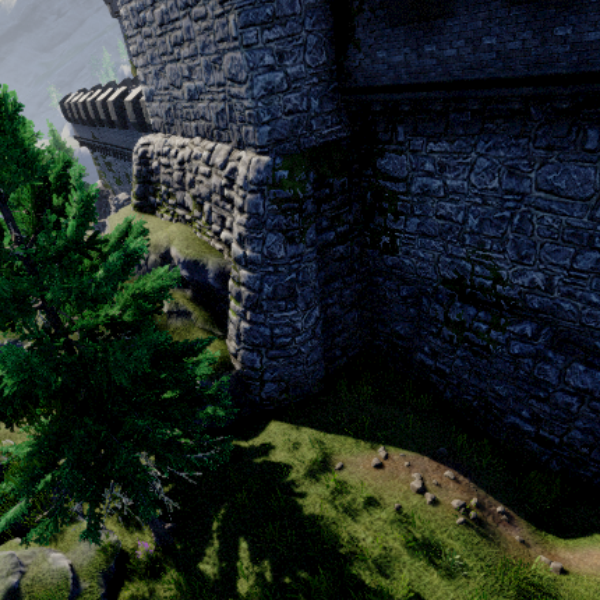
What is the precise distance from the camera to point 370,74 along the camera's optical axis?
13.6 meters

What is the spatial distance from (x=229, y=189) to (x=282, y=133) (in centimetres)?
252

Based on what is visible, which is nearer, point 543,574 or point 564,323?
point 543,574

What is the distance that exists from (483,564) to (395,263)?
32.0ft

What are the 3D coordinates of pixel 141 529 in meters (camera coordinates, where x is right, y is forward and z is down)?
(-4.71, 12.13, 6.83)

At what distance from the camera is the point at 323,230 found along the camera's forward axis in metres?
15.5

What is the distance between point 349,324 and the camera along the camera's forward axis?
17.2 m

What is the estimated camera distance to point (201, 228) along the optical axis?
17246mm

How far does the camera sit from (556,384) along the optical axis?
494 inches

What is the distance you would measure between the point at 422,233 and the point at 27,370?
12099 mm

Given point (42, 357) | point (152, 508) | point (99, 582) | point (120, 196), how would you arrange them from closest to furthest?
point (42, 357), point (152, 508), point (99, 582), point (120, 196)

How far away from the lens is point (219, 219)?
52.8ft

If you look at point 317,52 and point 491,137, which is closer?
point 491,137

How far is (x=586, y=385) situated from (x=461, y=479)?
3.96m

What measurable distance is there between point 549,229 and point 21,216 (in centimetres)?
1192

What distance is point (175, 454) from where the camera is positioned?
971 centimetres

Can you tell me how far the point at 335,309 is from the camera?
1646cm

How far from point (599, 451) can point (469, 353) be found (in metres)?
4.13

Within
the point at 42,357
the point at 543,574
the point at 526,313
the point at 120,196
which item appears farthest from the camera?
the point at 120,196

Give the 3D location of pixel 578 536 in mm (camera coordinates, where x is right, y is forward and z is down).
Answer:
(6616, 10787, 5709)

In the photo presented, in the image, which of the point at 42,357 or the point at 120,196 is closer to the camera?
the point at 42,357

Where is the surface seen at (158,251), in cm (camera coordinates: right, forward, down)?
(-583, 1808, -189)

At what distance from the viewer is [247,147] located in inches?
572
